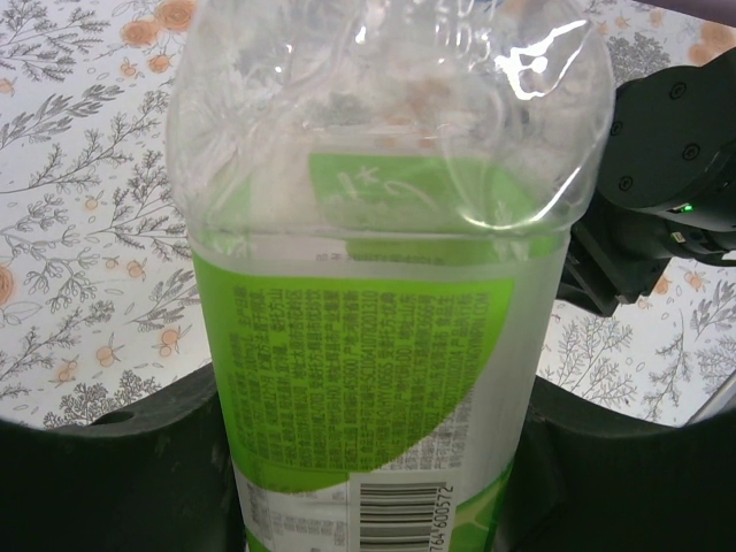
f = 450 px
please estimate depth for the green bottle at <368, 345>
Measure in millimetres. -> around 57 mm
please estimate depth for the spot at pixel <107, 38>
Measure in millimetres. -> around 407 mm
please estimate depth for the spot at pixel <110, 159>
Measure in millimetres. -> around 377 mm
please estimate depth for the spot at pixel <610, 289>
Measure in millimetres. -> around 311 mm
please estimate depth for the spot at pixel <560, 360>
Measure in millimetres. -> around 382 mm
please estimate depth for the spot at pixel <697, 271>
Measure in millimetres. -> around 424 mm
